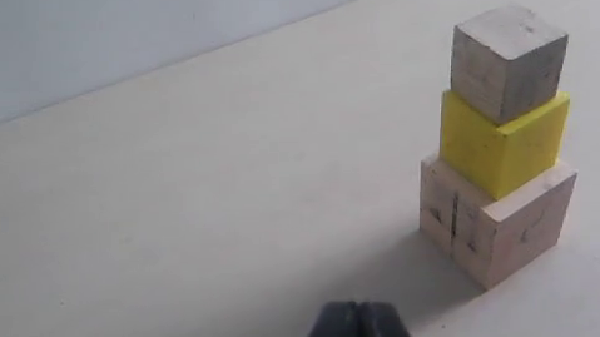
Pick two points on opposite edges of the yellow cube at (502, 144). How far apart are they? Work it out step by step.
Actual size ≈ 8.2 cm
Edge pixels: (440, 143), (559, 146)
Apparent size = sqrt((559 - 440)^2 + (146 - 143)^2) = 119 px
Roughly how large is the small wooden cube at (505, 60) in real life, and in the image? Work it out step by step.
Actual size ≈ 7.3 cm
Edge pixels: (492, 119), (518, 6)
Apparent size = sqrt((518 - 492)^2 + (119 - 6)^2) = 116 px
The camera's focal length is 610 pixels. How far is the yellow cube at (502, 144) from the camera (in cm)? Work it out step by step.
Distance = focal length * actual size / apparent size = 610 * 8.2 / 119 = 42.0 cm
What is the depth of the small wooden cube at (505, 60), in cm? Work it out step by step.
Distance = focal length * actual size / apparent size = 610 * 7.3 / 116 = 38.4 cm
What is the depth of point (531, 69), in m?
0.37
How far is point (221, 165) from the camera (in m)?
0.58
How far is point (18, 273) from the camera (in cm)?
50.0
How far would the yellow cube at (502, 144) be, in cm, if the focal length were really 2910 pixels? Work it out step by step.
Distance = focal length * actual size / apparent size = 2910 * 8.2 / 119 = 200.5 cm
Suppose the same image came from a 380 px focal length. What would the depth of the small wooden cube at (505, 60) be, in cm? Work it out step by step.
Distance = focal length * actual size / apparent size = 380 * 7.3 / 116 = 23.9 cm
